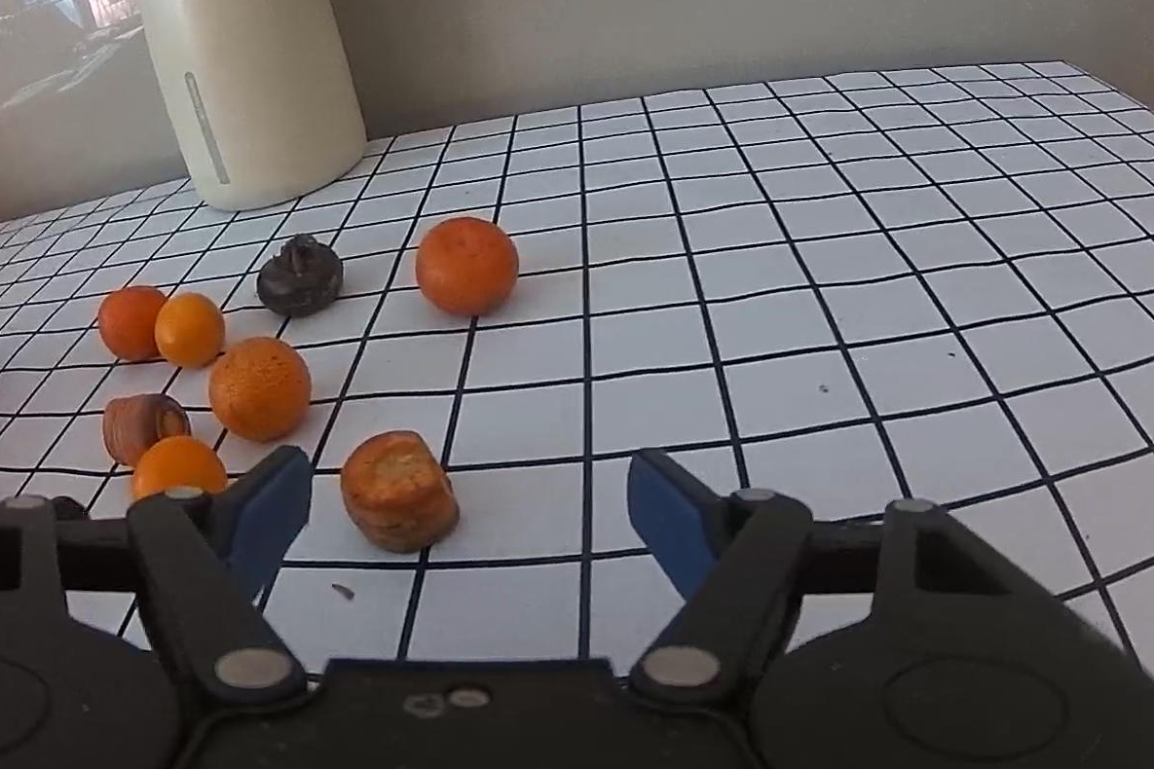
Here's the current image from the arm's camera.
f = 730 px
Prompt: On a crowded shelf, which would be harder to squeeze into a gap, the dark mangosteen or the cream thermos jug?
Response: The cream thermos jug

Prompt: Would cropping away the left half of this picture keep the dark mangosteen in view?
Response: No

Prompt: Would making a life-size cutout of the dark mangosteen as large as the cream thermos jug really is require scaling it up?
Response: Yes

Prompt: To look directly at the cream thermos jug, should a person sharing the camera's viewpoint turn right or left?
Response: Left

